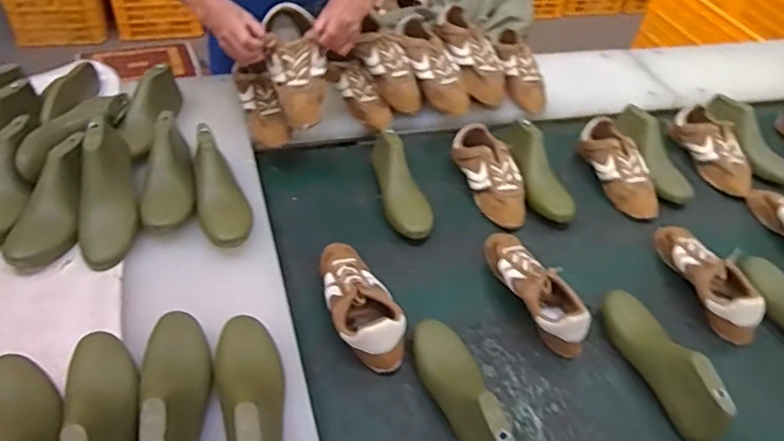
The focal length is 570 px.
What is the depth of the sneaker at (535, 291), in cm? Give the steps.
Edge pixels: (493, 233), (580, 352)
Physical size parallel to the image plane ≈ 24.2 cm
Size in the image = sqrt((580 - 493)^2 + (352 - 233)^2) = 147 px
Depth = focal length * physical size / size in the image = 570 * 24.2 / 147 = 93.8 cm
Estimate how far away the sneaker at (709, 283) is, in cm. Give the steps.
Edge pixels: (659, 227), (753, 338)
Physical size parallel to the image plane ≈ 25.0 cm
Size in the image = sqrt((753 - 659)^2 + (338 - 227)^2) = 145 px
Depth = focal length * physical size / size in the image = 570 * 25.0 / 145 = 98.3 cm
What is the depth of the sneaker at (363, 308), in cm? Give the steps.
Edge pixels: (319, 259), (403, 359)
Physical size parallel to the image plane ≈ 20.4 cm
Size in the image = sqrt((403 - 319)^2 + (359 - 259)^2) = 131 px
Depth = focal length * physical size / size in the image = 570 * 20.4 / 131 = 88.8 cm
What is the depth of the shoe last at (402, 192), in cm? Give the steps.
Edge pixels: (376, 133), (423, 240)
Physical size parallel to the image plane ≈ 22.0 cm
Size in the image = sqrt((423 - 376)^2 + (240 - 133)^2) = 117 px
Depth = focal length * physical size / size in the image = 570 * 22.0 / 117 = 107.2 cm
